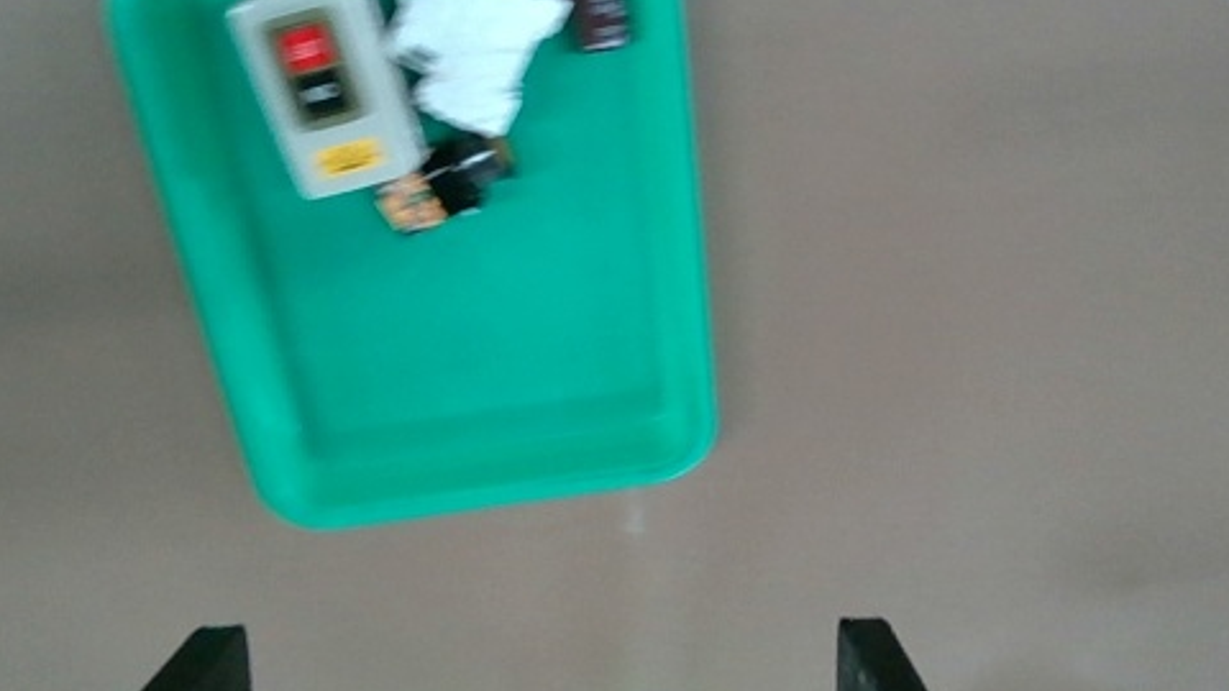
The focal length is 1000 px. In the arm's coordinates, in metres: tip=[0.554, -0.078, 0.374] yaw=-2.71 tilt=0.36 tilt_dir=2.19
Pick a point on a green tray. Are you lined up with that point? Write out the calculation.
Green tray: at (449, 382)
Going straight down, the gripper lands at: (536, 75)
Error right in the image ~ -0.061 m
Error up in the image ~ -0.178 m
Image right, in the arm's axes = (cos(yaw), sin(yaw)) = (cos(-2.71), sin(-2.71)) = (-0.908, -0.418)
Image up, in the arm's axes = (-sin(yaw), cos(yaw)) = (0.418, -0.908)
Move = error right * image right + error up * image up = -0.061 * (-0.908, -0.418) + (-0.178) * (0.418, -0.908) = (-0.019, 0.187) m
New position = tip + move = (0.554, -0.078) + (-0.019, 0.187) = (0.535, 0.109) m
Length of the move = sqrt((-0.019)**2 + 0.187**2) = 0.188 m
Lined up (within 0.02 m)? 0.188 >= 0.02, so no
